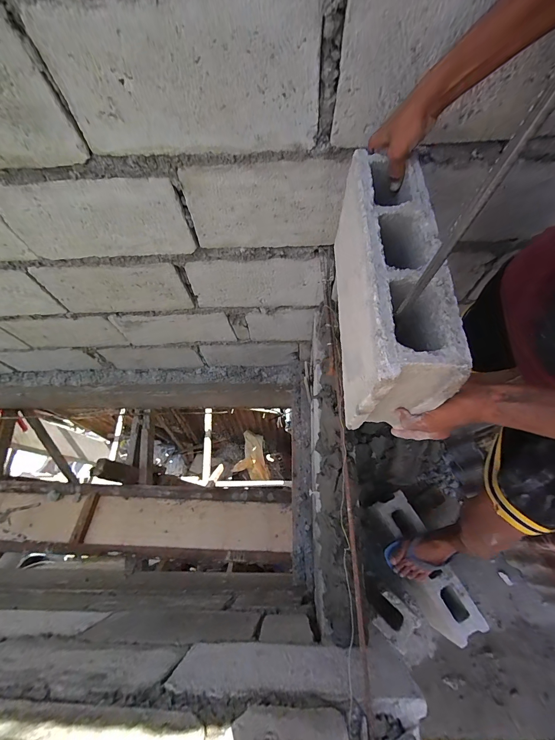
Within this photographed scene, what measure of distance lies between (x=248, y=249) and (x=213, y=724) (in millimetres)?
833

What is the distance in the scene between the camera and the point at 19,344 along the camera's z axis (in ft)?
3.944

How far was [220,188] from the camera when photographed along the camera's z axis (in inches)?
24.07

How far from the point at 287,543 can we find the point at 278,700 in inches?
40.17

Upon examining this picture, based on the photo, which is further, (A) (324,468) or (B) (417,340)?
(A) (324,468)

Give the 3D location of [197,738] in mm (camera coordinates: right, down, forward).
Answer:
(-97, 449, 379)

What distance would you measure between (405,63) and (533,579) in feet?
4.565

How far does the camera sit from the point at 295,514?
4.087ft

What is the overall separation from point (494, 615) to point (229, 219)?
1428 millimetres

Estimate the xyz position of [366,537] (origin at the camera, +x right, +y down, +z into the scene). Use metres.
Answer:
(0.307, 0.580, 1.078)

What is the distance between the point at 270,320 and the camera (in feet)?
3.364

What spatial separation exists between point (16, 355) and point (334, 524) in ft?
4.566

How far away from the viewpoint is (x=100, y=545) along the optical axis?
142.3 centimetres

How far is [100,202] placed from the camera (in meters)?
0.645

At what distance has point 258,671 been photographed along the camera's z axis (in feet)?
1.717

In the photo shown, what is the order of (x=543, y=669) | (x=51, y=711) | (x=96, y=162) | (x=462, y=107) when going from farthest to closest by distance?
(x=543, y=669) > (x=96, y=162) > (x=462, y=107) > (x=51, y=711)

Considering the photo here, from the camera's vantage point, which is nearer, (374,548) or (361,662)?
(361,662)

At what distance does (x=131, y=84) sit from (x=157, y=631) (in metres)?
1.074

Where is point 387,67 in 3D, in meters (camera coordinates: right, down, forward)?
(0.158, -0.434, 0.446)

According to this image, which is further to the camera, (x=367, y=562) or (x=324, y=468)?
(x=367, y=562)

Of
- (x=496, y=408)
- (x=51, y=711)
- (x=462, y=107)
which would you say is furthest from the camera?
(x=462, y=107)

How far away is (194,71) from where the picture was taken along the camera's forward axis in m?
0.450

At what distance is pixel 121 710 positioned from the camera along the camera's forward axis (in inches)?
16.89
